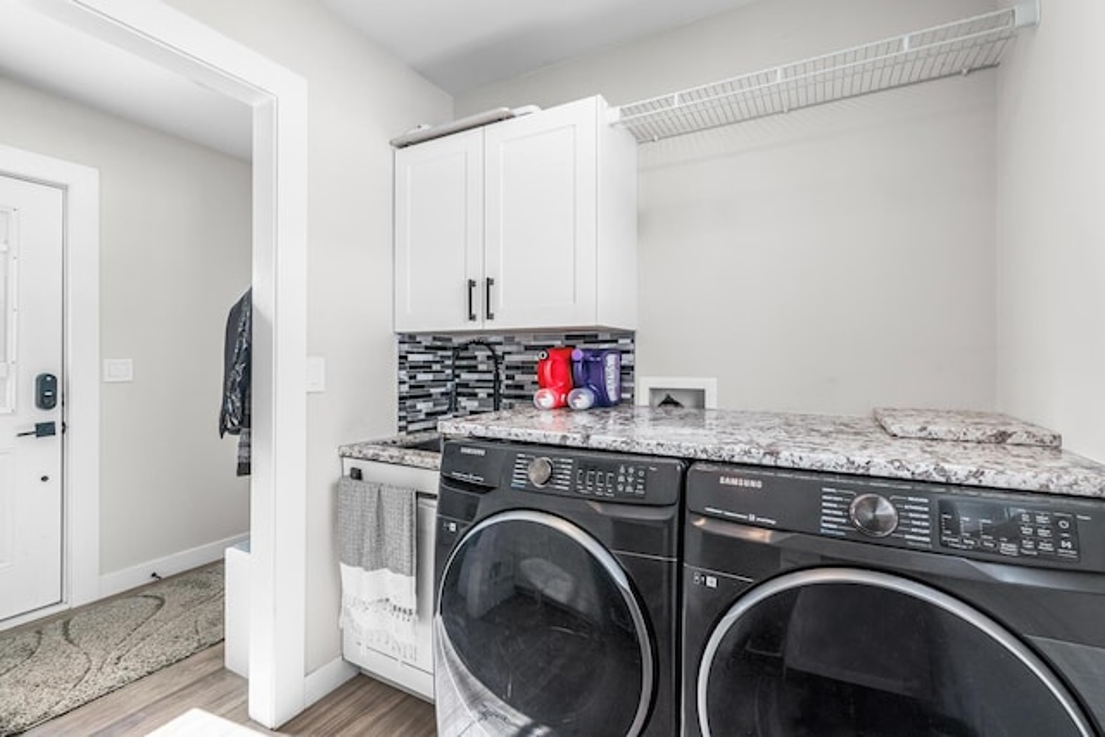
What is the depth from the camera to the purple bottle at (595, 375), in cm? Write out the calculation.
Opposite edges: (595, 348), (595, 408)
Real span across the line of sight ≈ 22.4 cm
Span in the image = 408 - 348 = 60 px
Focal length ≈ 520 px
Distance = focal length × real span / span in the image = 520 × 22.4 / 60 = 194.1 cm
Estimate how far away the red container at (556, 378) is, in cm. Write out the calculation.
Opposite edges: (557, 347), (551, 410)
Real span across the line of sight ≈ 23.5 cm
Span in the image = √((557 - 551)² + (410 - 347)²) = 63 px
Distance = focal length × real span / span in the image = 520 × 23.5 / 63 = 194.0 cm
